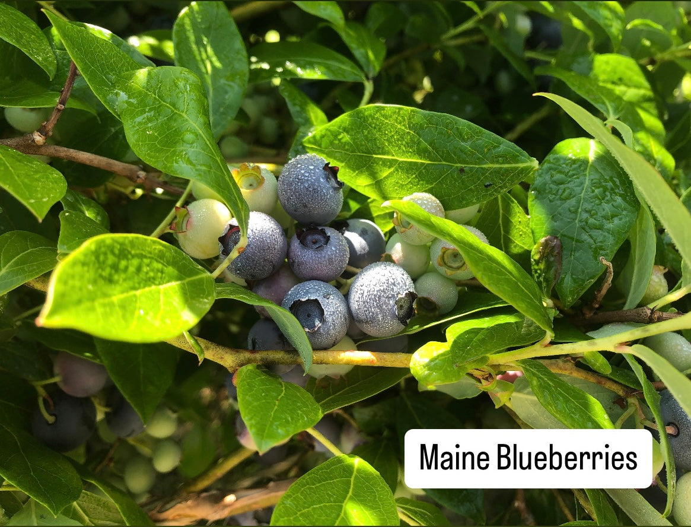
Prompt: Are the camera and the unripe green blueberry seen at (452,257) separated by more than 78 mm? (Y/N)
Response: Y

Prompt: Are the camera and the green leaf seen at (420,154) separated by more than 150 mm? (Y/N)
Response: Y

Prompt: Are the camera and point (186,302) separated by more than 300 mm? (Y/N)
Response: N

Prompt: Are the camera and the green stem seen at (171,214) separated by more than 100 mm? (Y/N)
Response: Y

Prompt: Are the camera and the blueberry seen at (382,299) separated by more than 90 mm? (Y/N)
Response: Y

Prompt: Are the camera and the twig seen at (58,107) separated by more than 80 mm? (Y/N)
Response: Y

